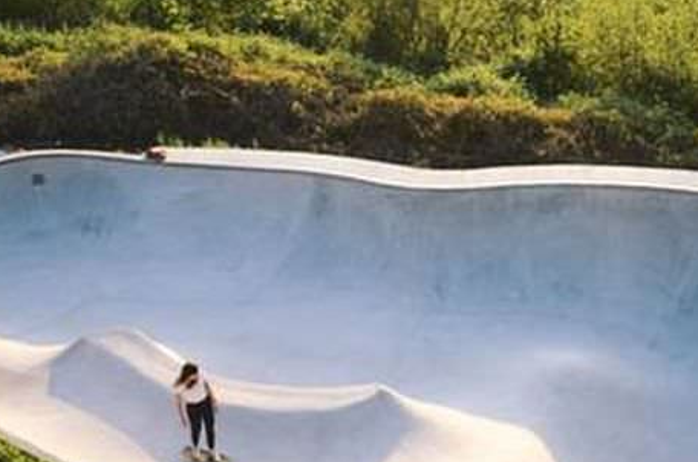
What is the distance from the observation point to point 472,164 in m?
18.3

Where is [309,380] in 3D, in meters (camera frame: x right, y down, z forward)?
(-0.47, 1.92, 11.54)

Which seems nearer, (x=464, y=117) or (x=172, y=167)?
(x=172, y=167)

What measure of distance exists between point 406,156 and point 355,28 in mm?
10821

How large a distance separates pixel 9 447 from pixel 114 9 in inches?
905

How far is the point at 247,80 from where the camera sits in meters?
20.6

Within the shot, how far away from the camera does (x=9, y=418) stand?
10425 mm

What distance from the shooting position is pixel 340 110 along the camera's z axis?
783 inches

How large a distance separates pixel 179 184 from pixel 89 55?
703 cm

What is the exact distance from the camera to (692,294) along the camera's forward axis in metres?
12.4

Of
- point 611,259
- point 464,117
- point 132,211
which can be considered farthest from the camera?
point 464,117

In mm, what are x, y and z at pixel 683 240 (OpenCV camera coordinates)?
(4959, 136, 12742)

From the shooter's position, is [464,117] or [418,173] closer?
[418,173]

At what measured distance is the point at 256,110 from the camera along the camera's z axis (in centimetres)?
1998

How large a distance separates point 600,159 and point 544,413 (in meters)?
8.51

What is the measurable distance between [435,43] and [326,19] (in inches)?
159

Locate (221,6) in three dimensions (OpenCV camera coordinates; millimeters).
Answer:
(-3817, -6888, 28869)

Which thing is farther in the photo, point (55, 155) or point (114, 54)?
point (114, 54)

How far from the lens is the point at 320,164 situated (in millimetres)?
15215

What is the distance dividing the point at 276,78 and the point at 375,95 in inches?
95.8

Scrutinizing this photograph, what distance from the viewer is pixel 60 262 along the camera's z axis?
1513 cm

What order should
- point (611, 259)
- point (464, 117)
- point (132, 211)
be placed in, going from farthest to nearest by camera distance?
point (464, 117), point (132, 211), point (611, 259)

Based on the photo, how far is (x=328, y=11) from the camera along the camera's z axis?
29941 millimetres
